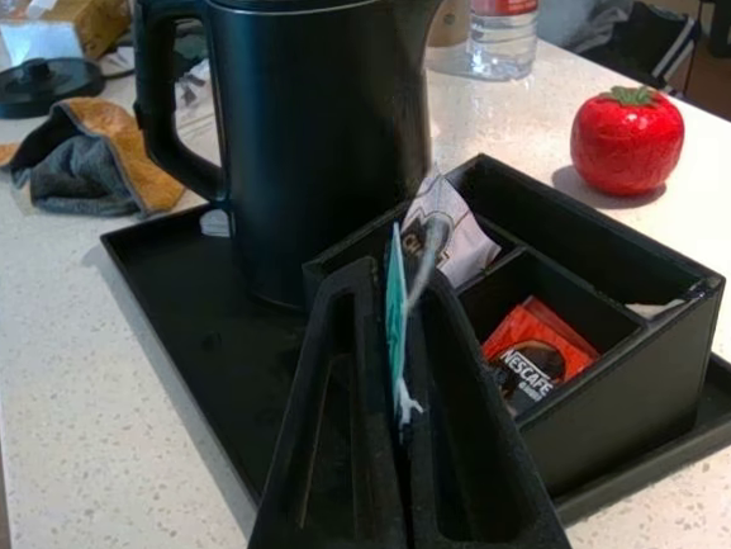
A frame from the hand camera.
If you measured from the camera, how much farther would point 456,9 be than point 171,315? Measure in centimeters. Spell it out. thirty-four centimetres
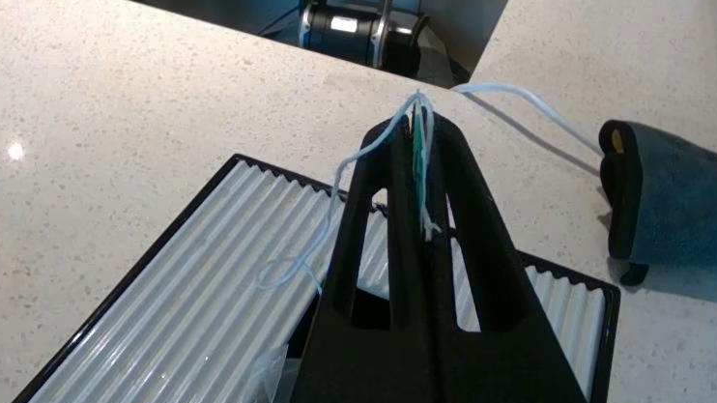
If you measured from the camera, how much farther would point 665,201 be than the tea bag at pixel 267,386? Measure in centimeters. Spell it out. twenty-one centimetres
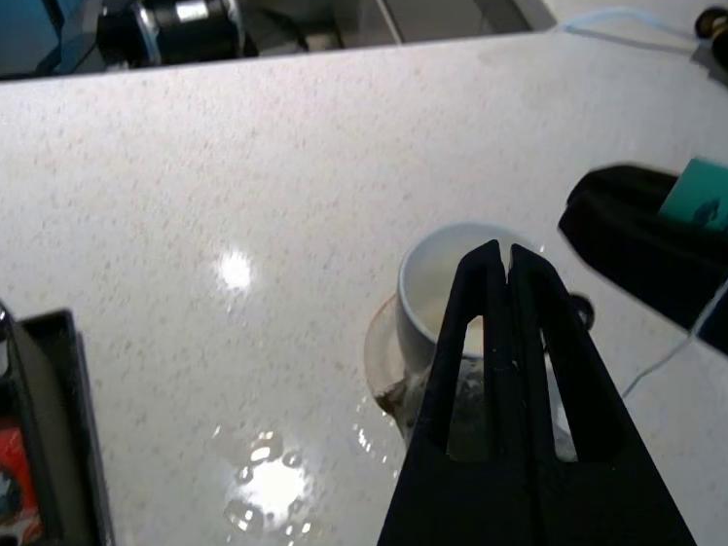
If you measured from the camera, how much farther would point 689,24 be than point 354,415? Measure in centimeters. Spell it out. twenty-seven centimetres
